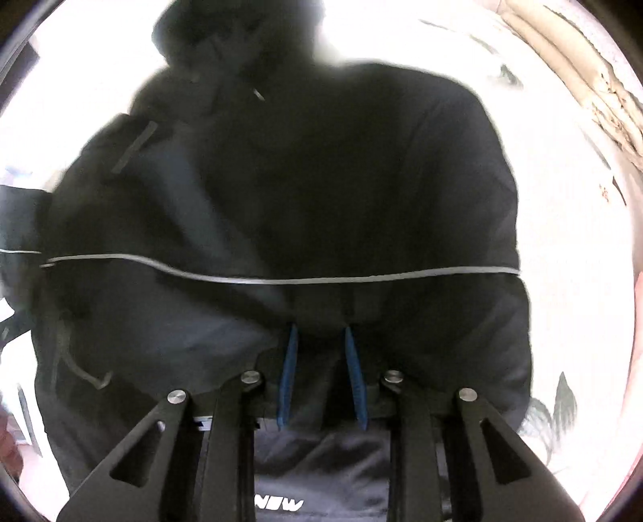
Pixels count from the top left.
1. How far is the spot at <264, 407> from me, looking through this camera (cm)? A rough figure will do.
7
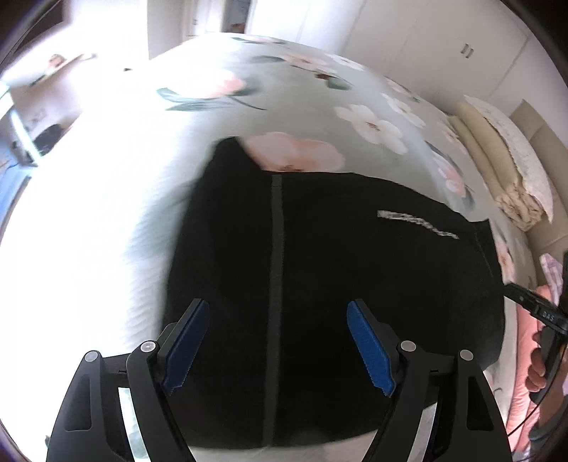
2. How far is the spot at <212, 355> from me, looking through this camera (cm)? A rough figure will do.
14
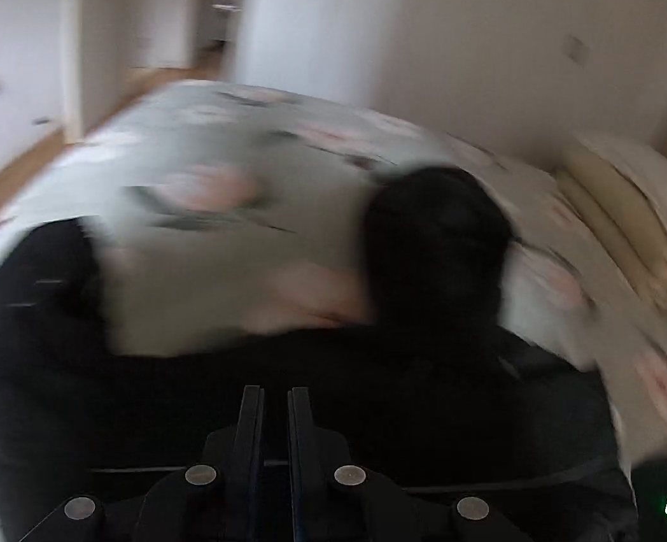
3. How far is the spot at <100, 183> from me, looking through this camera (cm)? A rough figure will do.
52
